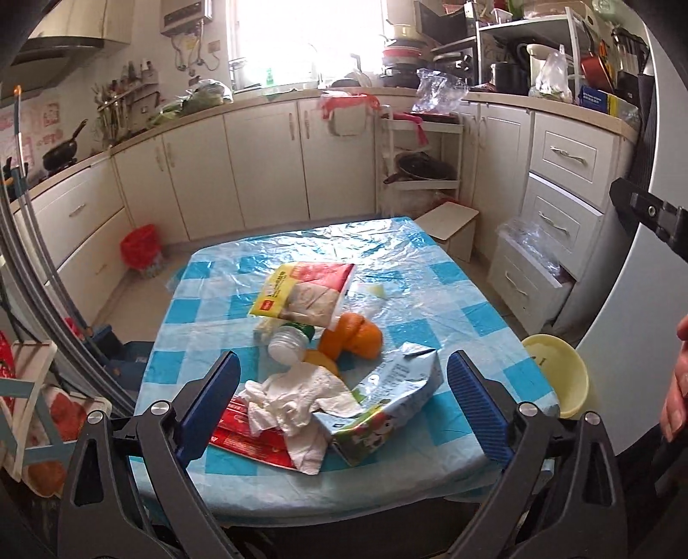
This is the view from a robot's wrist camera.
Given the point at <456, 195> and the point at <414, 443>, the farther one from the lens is the point at <456, 195>.
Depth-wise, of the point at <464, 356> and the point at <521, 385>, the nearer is the point at <464, 356>.
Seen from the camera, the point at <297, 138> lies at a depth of 45.5 inches.
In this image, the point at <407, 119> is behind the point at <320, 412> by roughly 28.4 inches.
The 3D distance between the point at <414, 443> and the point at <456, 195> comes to 48.6 inches.
